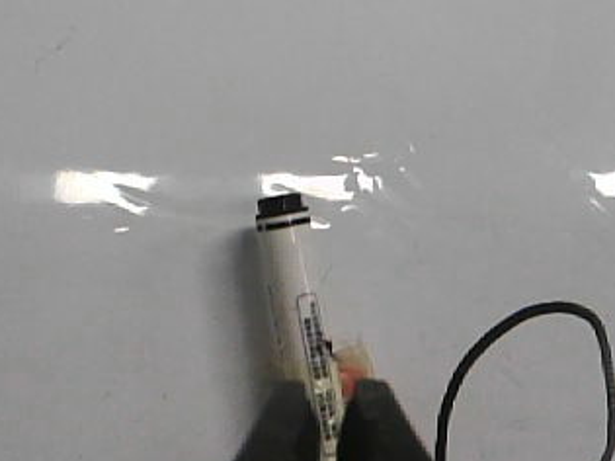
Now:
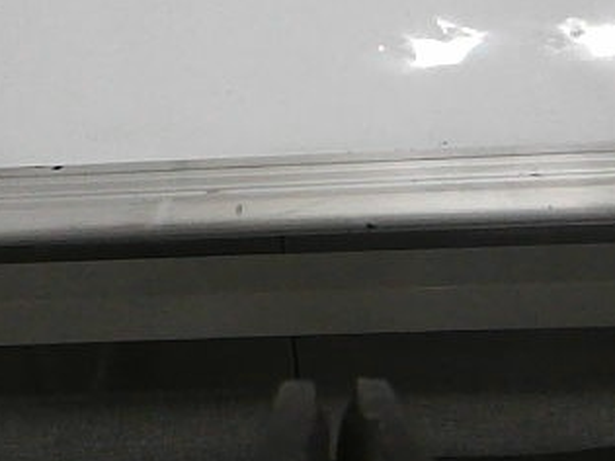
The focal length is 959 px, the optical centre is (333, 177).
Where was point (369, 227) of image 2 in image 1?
out of view
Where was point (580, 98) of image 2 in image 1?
out of view
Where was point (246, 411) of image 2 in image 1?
out of view
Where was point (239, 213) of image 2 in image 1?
out of view
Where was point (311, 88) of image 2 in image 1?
out of view
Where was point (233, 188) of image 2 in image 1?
out of view
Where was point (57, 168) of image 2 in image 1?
out of view
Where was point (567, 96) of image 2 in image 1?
out of view
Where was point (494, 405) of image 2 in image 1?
out of view
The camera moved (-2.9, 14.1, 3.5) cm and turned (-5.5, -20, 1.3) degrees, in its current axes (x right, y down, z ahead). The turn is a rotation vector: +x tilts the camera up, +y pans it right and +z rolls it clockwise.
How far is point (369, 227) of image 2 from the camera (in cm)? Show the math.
Match in image 1: out of view, so can't triangulate
Estimated depth: about 25.0 cm
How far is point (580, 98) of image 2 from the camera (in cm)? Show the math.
Match in image 1: out of view, so can't triangulate
Estimated depth: about 24.9 cm
